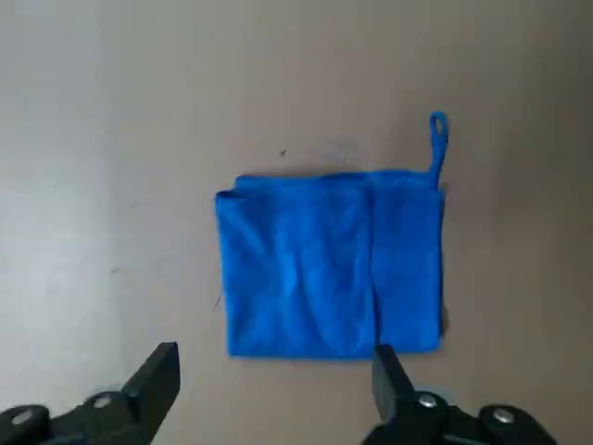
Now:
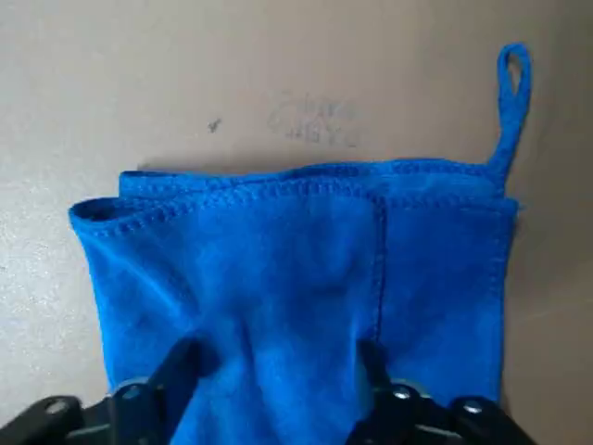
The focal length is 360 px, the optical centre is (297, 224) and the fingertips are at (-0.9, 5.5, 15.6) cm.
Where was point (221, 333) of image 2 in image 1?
[285, 261]
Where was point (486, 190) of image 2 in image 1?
[427, 186]
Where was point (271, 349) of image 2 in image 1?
[311, 270]
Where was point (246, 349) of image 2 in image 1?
[298, 270]
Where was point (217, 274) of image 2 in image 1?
[285, 229]
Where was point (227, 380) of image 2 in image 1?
[288, 287]
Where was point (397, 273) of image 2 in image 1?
[379, 230]
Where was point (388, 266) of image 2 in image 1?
[375, 224]
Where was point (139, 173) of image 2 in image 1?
[246, 176]
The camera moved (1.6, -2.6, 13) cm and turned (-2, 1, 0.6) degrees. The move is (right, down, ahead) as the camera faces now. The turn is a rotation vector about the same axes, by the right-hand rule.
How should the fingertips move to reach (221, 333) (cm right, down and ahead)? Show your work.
In image 1: (285, 261)
Lens distortion: small
Without the rotation = (285, 261) rotated by (2, -1, -0.6) degrees = (279, 249)
Shift in y = 249 − 333 = -84 px
Pixels from centre = 249 − 224 = 25 px
Depth = (focal length × move down − pixels from centre × move ahead) ÷ shift = (360 × (-2.6) − 25 × 13) ÷ (-84) = (-936 − 325) ÷ (-84) = -1261 ÷ (-84) = 15.0 cm
Right of the camera = (x − centre x) × depth ÷ focal length = (221 − 297) × 15.0 ÷ 360 = -3.2 cm
Down from the camera = (y − centre y) × depth ÷ focal length = (333 − 224) × 15.0 ÷ 360 = 4.5 cm
From the fingertips = (right, down, depth) − fingertips = (-3.2, 4.5, 15.0) − (-0.9, 5.5, 15.6) = (-2.3, -1.0, -0.6) cm
Between the fingers? maybe
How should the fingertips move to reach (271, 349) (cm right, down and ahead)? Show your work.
In image 1: (311, 270)
Lens distortion: small
Without the rotation = (311, 270) rotated by (2, -1, -0.6) degrees = (305, 257)
Shift in y = 257 − 349 = -92 px
Pixels from centre = 257 − 224 = 33 px
Depth = (focal length × move down − pixels from centre × move ahead) ÷ shift = (360 × (-2.6) − 33 × 13) ÷ (-92) = (-936 − 429) ÷ (-92) = -1365 ÷ (-92) = 14.8 cm
Right of the camera = (x − centre x) × depth ÷ focal length = (271 − 297) × 14.8 ÷ 360 = -1.1 cm
Down from the camera = (y − centre y) × depth ÷ focal length = (349 − 224) × 14.8 ÷ 360 = 5.1 cm
From the fingertips = (right, down, depth) − fingertips = (-1.1, 5.1, 14.8) − (-0.9, 5.5, 15.6) = (-0.2, -0.4, -0.8) cm
Between the fingers? yes
